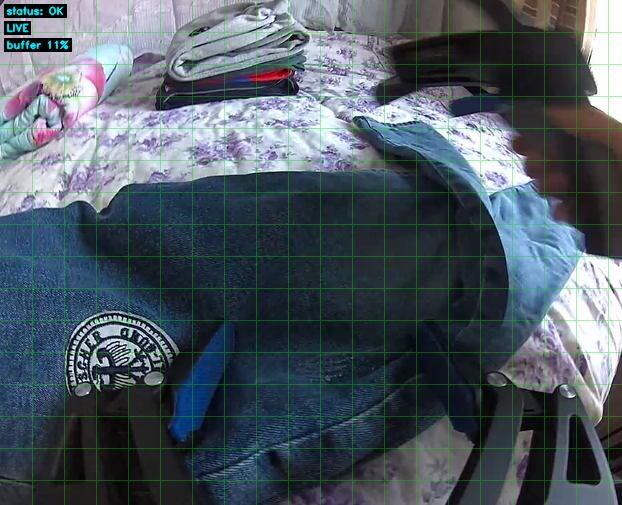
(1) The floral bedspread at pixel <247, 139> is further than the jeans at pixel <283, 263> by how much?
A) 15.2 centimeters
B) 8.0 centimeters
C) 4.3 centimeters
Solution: A
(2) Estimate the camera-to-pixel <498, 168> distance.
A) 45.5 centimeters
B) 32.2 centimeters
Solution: B
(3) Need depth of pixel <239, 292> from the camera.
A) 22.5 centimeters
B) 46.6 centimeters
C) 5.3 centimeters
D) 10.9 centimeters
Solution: D
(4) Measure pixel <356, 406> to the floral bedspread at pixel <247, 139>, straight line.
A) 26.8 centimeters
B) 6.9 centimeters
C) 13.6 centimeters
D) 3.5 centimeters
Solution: A
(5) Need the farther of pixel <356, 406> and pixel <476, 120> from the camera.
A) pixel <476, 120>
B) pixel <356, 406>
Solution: A
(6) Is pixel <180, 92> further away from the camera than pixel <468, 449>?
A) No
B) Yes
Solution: B
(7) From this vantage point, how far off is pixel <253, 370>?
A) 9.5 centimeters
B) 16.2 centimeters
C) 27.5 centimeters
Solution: A
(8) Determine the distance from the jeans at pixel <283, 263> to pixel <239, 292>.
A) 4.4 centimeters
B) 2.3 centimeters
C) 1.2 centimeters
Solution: B
